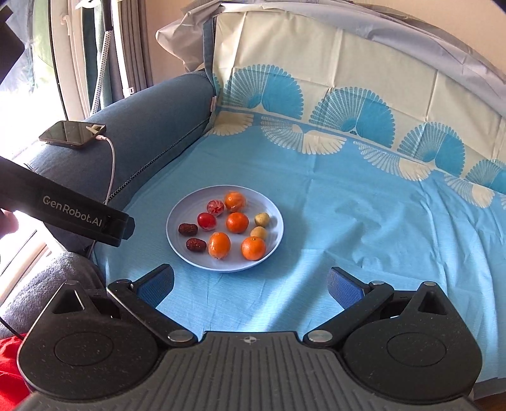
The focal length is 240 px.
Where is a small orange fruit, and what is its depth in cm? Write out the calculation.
Position in the image: (218, 246)
Edges: (218, 258), (220, 232)
Span in the image = √((220 − 218)² + (258 − 232)²) = 26 px
Physical span ≈ 4.2 cm
Distance from the camera = focal length × physical span ÷ span in the image = 240 × 4.2 ÷ 26 = 38.8 cm
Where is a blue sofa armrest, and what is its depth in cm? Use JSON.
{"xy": [151, 126], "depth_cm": 48.8}
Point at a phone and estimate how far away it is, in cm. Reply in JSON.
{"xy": [74, 134], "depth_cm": 34.5}
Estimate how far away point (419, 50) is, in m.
0.442
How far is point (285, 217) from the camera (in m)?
0.452
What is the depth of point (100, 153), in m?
0.364
